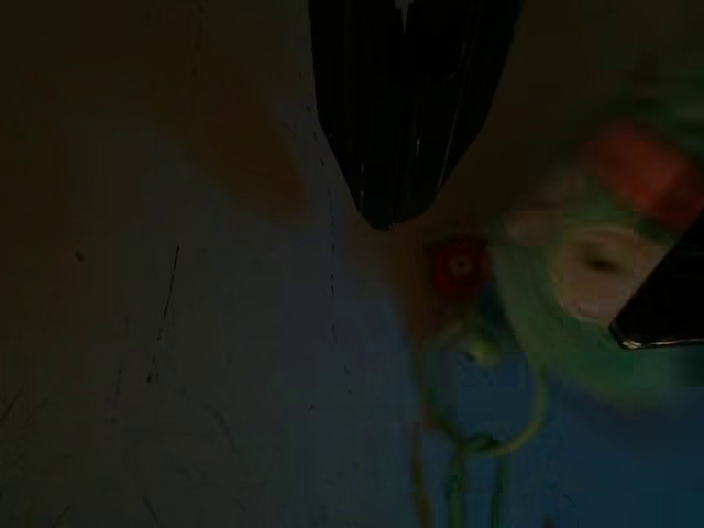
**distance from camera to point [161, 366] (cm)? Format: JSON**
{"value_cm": 12.2}

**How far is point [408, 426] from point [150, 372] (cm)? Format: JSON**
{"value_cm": 8.0}

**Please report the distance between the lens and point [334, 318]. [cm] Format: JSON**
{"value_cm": 14.0}

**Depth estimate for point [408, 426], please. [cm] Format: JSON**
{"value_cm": 14.1}

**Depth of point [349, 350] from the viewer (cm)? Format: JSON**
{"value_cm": 14.0}

